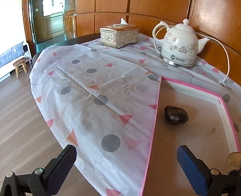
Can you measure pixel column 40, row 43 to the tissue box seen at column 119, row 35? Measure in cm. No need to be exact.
The distance is about 369 cm.
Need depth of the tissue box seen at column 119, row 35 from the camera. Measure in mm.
I'd say 487 mm.
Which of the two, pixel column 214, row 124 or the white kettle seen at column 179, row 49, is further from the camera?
My answer is the white kettle seen at column 179, row 49.
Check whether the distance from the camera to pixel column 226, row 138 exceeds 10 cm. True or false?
True.
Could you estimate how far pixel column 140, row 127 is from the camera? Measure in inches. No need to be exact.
It's 8 in away.
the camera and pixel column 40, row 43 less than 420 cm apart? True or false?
True.
